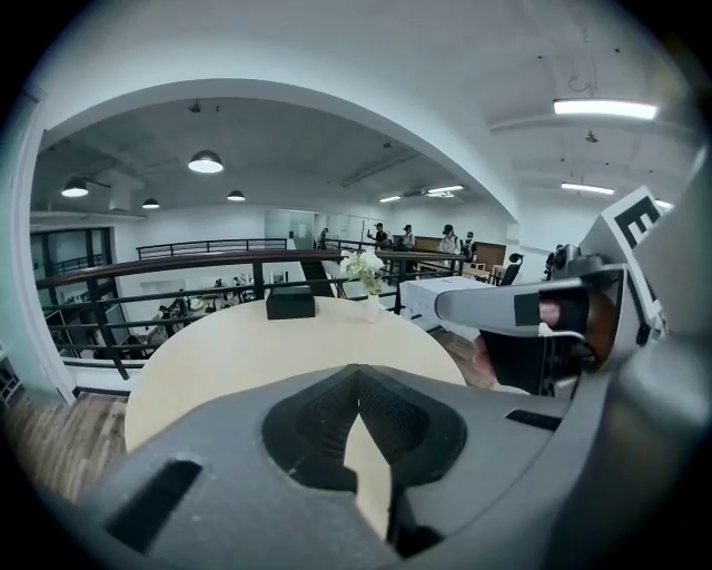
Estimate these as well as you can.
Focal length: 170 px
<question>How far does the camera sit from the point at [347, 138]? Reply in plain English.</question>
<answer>Looking through the camera, the point at [347, 138] is about 2.846 m away.</answer>
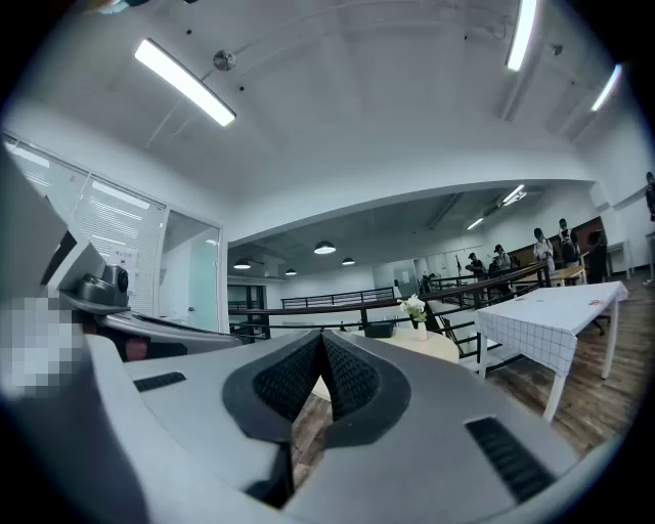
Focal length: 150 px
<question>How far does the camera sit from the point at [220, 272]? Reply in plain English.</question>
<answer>Looking through the camera, the point at [220, 272] is about 1.904 m away.</answer>
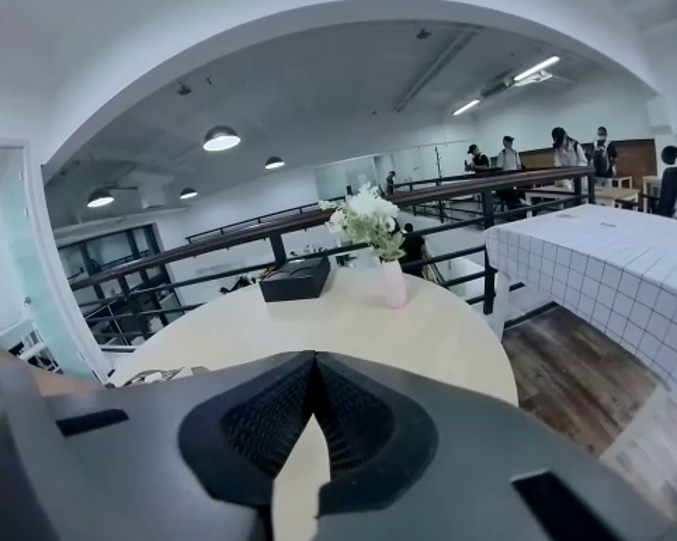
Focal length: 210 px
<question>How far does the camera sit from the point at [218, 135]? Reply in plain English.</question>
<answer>Looking through the camera, the point at [218, 135] is about 1.878 m away.</answer>
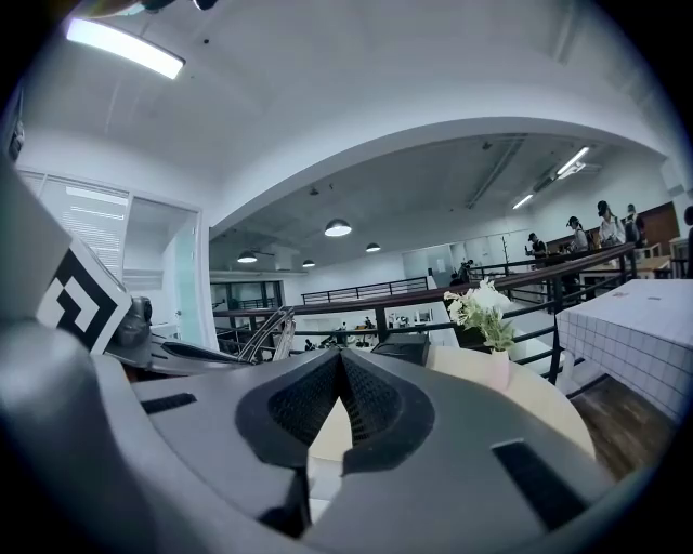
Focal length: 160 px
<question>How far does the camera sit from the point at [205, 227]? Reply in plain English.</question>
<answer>Looking through the camera, the point at [205, 227] is about 1.561 m away.</answer>
